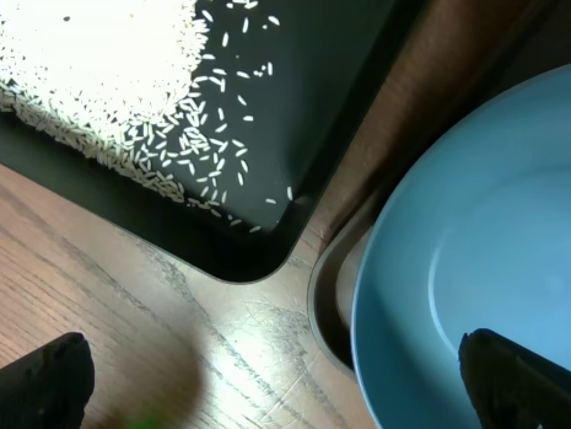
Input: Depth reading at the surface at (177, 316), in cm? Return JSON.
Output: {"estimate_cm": 22.4}
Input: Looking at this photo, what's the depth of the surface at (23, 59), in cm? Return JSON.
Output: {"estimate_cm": 19.9}
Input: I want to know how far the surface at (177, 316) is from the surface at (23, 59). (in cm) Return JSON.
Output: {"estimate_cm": 15.8}
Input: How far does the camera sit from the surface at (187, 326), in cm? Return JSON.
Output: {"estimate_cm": 22.5}
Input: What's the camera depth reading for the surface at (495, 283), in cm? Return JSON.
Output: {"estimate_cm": 19.9}
